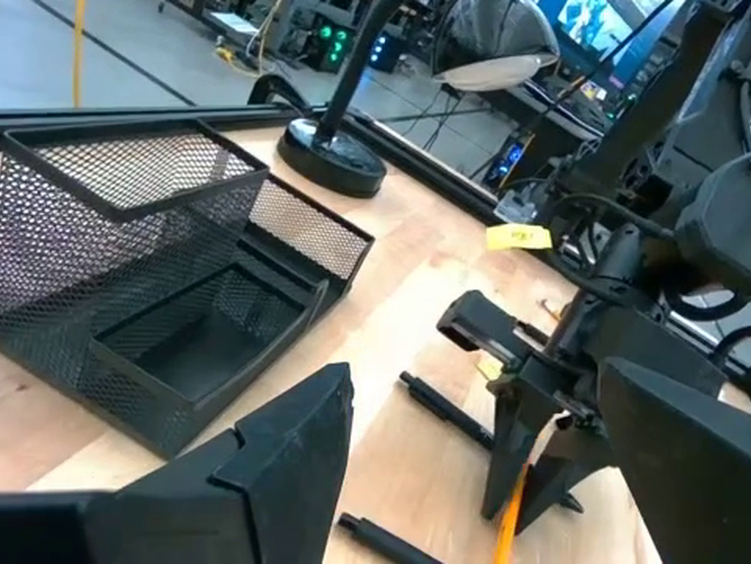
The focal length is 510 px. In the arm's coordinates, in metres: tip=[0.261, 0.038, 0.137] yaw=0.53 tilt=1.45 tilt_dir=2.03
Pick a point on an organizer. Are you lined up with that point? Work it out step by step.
Organizer: pixel (152, 287)
Spot straight below the gripper: below the picture
Offset right in the picture ≈ -0.100 m
Offset up in the picture ≈ 0.119 m
Picture right, in the arm's axes = (cos(yaw), sin(yaw)) = (cos(0.53), sin(0.53)) = (0.863, 0.506)
Picture up, in the arm's axes = (-sin(yaw), cos(yaw)) = (-0.506, 0.863)
Move = offset right * picture right + offset up * picture up = -0.100 * (0.863, 0.506) + 0.119 * (-0.506, 0.863) = (-0.147, 0.052) m
Target = tip + move = (0.261, 0.038) + (-0.147, 0.052) = (0.114, 0.090) m
Distance to move = sqrt((-0.147)^2 + 0.052^2) = 0.156 m
Lined up (within 0.02 m)? 0.156 >= 0.02, so no
